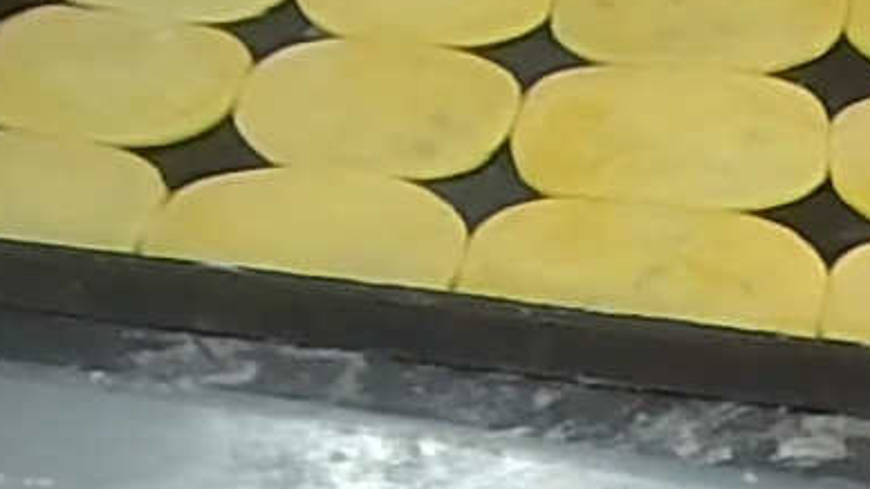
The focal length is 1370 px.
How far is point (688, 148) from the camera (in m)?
0.627
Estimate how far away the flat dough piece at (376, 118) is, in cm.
64.3
